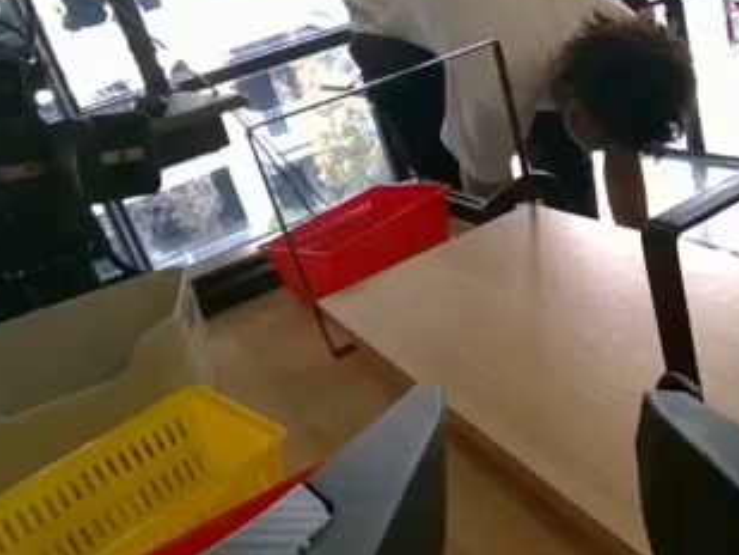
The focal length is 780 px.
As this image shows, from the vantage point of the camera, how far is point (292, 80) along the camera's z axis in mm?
3998

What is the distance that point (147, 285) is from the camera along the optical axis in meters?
0.665

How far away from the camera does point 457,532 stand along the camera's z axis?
0.373 m

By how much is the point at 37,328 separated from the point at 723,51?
15.671 ft

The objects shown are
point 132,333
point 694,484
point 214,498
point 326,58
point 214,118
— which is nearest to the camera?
point 694,484

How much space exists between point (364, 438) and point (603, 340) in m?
0.356

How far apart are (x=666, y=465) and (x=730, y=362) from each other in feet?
0.999

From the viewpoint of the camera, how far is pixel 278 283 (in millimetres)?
822

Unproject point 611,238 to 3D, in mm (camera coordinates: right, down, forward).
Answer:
(176, -29, 544)

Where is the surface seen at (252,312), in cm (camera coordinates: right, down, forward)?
(-10.9, 3.3, 76.7)

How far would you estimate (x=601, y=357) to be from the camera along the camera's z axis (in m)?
0.401

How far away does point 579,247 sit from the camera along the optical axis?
54.7cm

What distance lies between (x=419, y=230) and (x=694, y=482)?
67.8cm

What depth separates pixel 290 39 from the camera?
3927 millimetres

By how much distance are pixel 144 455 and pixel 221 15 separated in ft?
12.012

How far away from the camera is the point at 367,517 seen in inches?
2.65

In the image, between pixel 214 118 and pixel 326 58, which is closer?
pixel 214 118

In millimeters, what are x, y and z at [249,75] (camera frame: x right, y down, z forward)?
(-571, -997, 3938)

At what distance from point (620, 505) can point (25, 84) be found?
1.633 feet

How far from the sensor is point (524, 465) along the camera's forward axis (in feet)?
1.124

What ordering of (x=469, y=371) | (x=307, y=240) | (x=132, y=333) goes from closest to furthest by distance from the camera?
(x=469, y=371)
(x=132, y=333)
(x=307, y=240)

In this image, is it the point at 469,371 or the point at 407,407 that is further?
the point at 469,371

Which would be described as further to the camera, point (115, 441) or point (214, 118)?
point (214, 118)
